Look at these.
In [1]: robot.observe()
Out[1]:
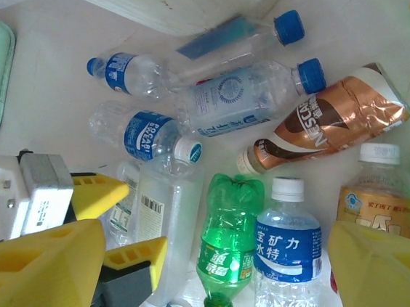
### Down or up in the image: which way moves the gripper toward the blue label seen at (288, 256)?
Down

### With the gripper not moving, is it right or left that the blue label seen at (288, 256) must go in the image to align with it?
Left

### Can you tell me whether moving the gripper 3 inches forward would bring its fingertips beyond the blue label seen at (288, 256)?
No

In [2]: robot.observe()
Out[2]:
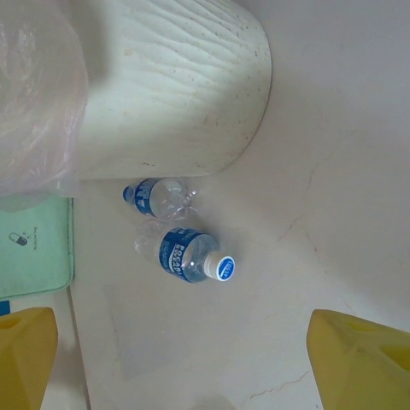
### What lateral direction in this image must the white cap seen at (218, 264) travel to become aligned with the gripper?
Left

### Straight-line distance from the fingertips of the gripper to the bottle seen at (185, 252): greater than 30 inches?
No

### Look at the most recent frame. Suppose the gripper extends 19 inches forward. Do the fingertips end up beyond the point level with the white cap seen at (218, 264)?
Yes

